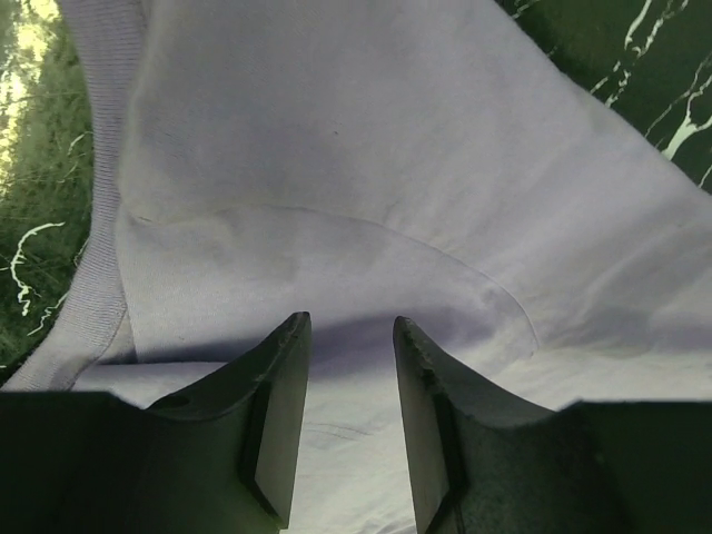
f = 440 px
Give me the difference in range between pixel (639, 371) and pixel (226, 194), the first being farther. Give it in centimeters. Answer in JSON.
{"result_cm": 16.6}
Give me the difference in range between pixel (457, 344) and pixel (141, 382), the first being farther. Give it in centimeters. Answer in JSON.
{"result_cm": 4.8}
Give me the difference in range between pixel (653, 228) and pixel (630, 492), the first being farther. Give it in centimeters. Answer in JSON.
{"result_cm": 18.4}
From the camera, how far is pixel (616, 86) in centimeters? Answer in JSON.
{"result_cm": 16.3}
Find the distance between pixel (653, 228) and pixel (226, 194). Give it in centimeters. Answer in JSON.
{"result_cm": 20.4}
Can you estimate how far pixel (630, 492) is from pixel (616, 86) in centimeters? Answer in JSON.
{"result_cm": 17.7}
